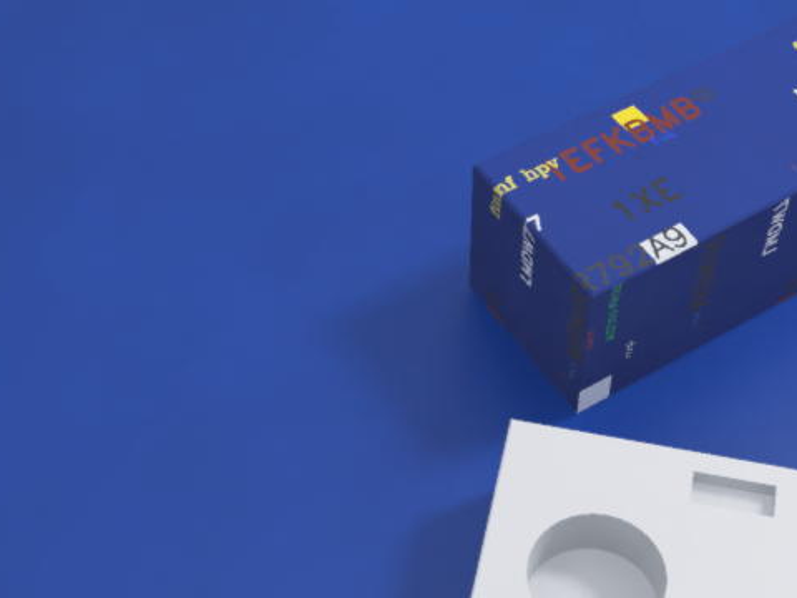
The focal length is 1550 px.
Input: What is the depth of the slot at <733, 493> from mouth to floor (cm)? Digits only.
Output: 0.5
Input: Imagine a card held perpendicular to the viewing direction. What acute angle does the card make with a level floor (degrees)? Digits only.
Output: 39
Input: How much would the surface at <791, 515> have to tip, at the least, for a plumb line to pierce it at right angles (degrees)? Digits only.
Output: 0
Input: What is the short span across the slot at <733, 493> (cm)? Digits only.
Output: 0.9
